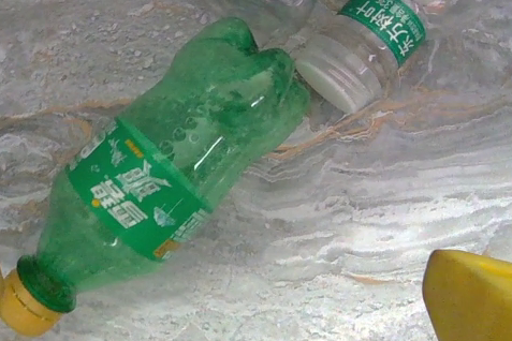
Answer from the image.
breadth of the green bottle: 2.2 inches
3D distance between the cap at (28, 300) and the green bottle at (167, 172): 3.2 inches
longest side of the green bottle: 6.2 inches
